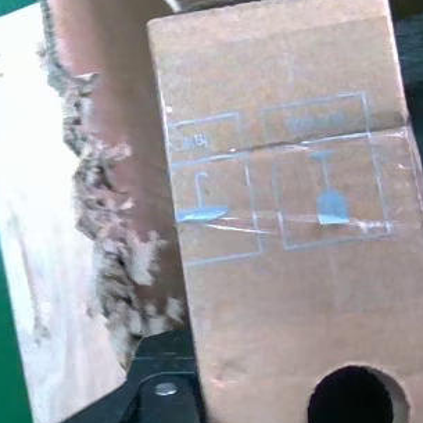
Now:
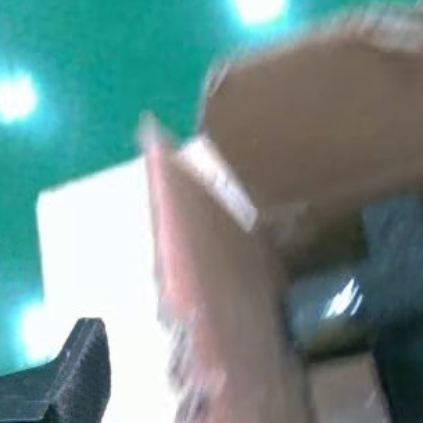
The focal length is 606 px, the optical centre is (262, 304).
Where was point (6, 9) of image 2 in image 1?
out of view
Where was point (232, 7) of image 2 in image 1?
out of view
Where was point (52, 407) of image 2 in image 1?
on the gripper
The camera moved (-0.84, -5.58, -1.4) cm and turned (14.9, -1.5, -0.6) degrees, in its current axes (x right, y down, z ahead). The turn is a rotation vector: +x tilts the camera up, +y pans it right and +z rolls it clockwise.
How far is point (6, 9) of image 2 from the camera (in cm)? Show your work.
In image 1: out of view, so can't triangulate
Depth: about 56.0 cm
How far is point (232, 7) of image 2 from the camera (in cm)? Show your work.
In image 1: out of view, so can't triangulate
Depth: about 50.7 cm
